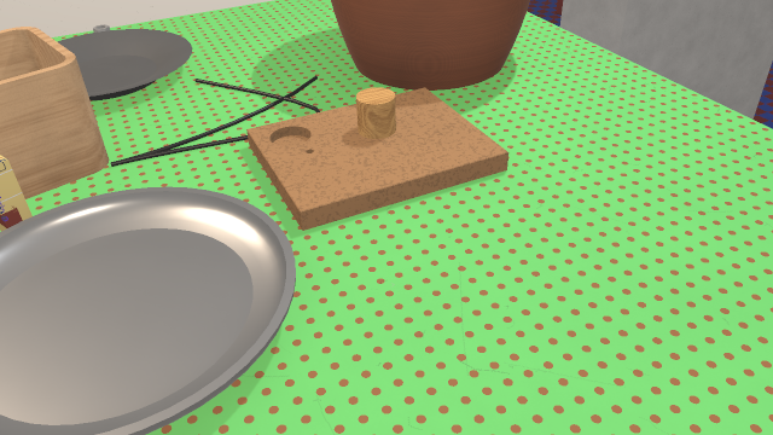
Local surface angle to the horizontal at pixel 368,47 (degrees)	74 degrees
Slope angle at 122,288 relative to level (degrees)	0 degrees
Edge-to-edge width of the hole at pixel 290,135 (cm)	3 cm
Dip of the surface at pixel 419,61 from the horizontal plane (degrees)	73 degrees
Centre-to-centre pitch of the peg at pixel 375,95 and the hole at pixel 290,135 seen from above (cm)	6 cm
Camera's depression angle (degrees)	36 degrees
